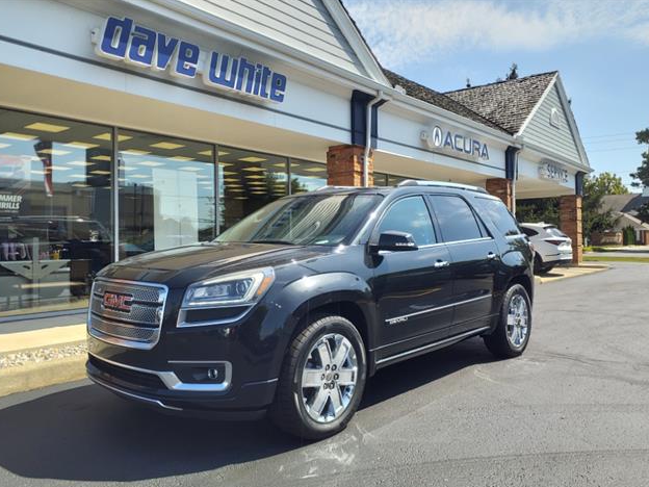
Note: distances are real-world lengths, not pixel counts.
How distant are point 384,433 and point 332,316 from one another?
91 centimetres

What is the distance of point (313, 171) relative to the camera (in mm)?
12675

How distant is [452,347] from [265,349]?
3813mm

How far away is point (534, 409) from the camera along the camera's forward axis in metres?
4.16

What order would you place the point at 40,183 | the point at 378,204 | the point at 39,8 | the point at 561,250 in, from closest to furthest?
the point at 378,204
the point at 39,8
the point at 40,183
the point at 561,250

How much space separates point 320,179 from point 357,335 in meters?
9.58

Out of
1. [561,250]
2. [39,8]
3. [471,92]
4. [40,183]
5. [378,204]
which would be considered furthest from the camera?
[471,92]

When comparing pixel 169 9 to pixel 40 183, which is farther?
pixel 40 183

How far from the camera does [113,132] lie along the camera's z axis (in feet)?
28.4

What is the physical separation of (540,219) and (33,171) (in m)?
36.4

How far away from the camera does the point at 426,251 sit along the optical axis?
459 centimetres

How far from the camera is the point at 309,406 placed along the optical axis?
11.4 ft

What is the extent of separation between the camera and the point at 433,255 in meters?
4.62

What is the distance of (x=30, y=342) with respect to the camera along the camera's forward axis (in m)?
5.83

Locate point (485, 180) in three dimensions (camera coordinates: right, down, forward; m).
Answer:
(5.05, -1.98, 16.33)

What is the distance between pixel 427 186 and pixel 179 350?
2.95 m

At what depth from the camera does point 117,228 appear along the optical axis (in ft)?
28.8

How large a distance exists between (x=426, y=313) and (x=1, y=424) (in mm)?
3475

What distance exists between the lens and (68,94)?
22.0 ft

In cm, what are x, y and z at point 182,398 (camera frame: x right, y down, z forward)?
(-85, 93, 312)

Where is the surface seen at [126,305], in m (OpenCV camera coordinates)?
(-1.32, 0.41, 3.45)

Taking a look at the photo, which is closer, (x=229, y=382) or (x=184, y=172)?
(x=229, y=382)

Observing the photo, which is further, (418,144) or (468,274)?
(418,144)
